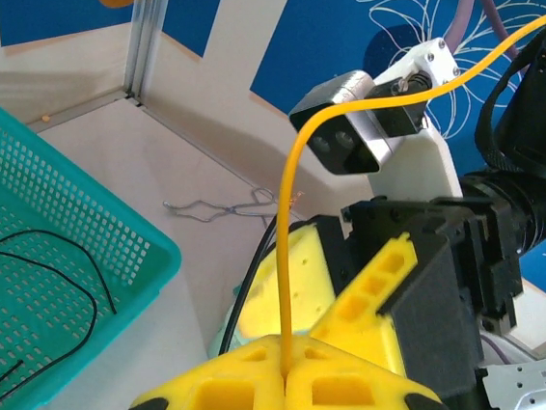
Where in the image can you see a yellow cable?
(284, 244)

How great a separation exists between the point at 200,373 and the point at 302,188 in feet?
2.363

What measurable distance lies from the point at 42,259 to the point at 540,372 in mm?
602

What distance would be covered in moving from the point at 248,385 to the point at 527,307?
810mm

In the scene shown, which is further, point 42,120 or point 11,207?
point 42,120

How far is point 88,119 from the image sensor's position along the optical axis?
2.248 ft

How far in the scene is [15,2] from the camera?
1.666 feet

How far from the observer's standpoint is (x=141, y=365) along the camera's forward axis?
1.458 feet

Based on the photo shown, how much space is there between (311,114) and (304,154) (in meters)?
0.580

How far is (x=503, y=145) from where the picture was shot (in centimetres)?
19.6

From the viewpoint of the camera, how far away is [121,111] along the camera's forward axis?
735 millimetres

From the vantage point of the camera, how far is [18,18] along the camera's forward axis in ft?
1.723

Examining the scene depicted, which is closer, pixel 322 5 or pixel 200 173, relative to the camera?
pixel 322 5

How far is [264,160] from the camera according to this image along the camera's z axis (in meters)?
0.791

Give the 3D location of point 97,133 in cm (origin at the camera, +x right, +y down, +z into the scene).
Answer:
(-30.7, -12.5, 67.1)

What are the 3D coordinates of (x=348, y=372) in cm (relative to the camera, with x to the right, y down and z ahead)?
(1.4, 3.2, 7.1)

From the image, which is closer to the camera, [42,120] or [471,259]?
[471,259]

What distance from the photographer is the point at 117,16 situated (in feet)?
2.227
